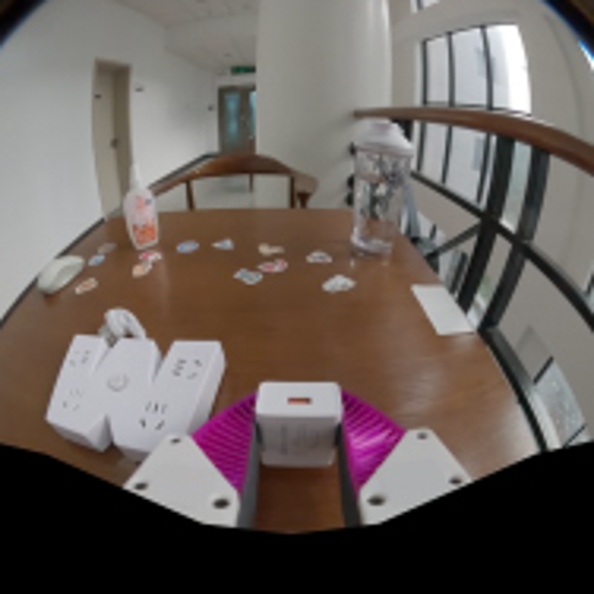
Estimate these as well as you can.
**Question:** Please compare point column 156, row 387 and point column 169, row 118 and say which is nearer to the camera.
A) point column 156, row 387
B) point column 169, row 118
**Answer:** A

**Question:** Is point column 494, row 424 set back farther from the camera than point column 232, row 146?
A) No
B) Yes
**Answer:** A

**Question:** How far is point column 86, row 181 from where the picture was taken?
A) 6.8 feet
B) 3.4 feet
**Answer:** A

**Question:** Am I right that point column 213, row 80 is closer to the camera than point column 387, row 61, or not?
A) Yes
B) No
**Answer:** B

**Question:** Not the pixel distance, the real one: how far is point column 494, row 424 from point column 213, row 80?
A) 27.2 feet
B) 7.8 feet
C) 14.5 feet
**Answer:** A

**Question:** What is the distance between point column 232, row 146 and point column 86, row 181, measured point to point?
A) 9.6 feet
B) 5.3 feet
C) 17.3 feet
**Answer:** C

